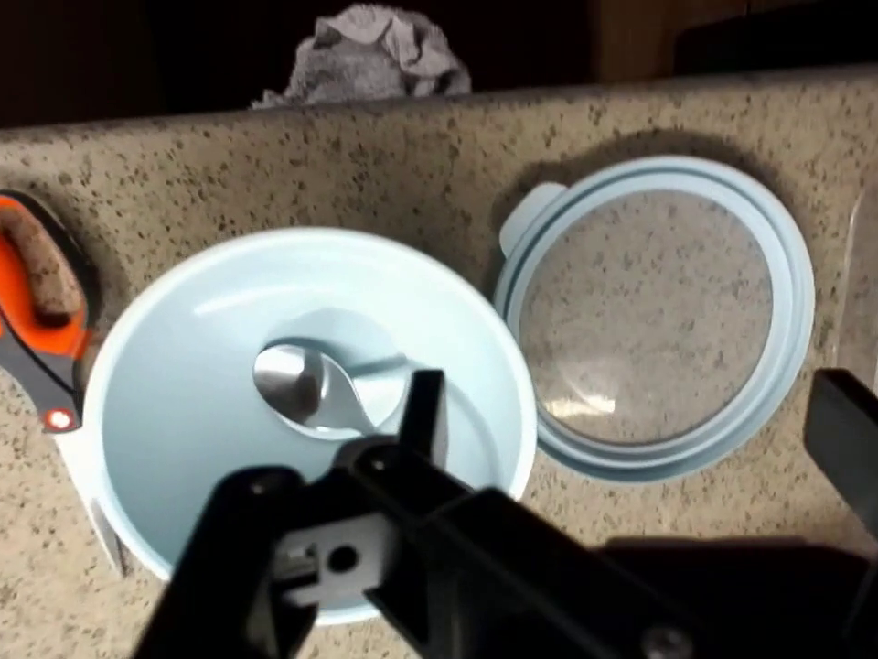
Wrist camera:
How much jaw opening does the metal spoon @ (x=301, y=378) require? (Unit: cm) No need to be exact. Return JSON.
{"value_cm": 4}
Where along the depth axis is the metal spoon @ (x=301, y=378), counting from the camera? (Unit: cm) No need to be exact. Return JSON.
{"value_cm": 34}
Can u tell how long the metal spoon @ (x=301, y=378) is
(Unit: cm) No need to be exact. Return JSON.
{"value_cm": 6}
